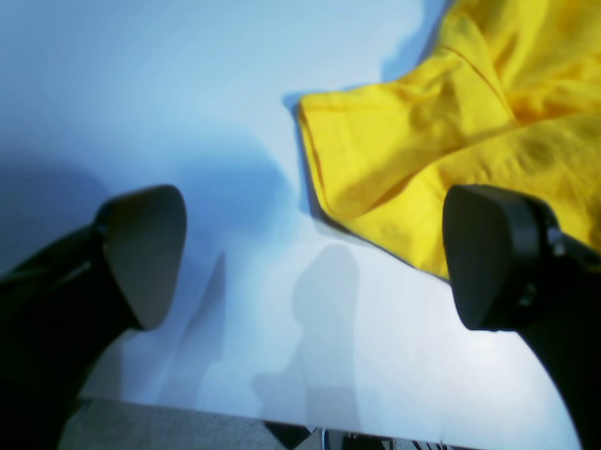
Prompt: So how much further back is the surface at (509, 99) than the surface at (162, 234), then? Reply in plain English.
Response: Just about 3.7 inches.

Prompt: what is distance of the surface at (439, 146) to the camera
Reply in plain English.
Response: Approximately 6.7 inches.

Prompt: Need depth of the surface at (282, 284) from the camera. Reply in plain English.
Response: 6.5 inches, roughly.

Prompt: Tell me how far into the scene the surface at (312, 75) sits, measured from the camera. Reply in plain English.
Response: It's about 7.0 inches away.

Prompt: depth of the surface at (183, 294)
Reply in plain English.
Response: 6.4 inches.

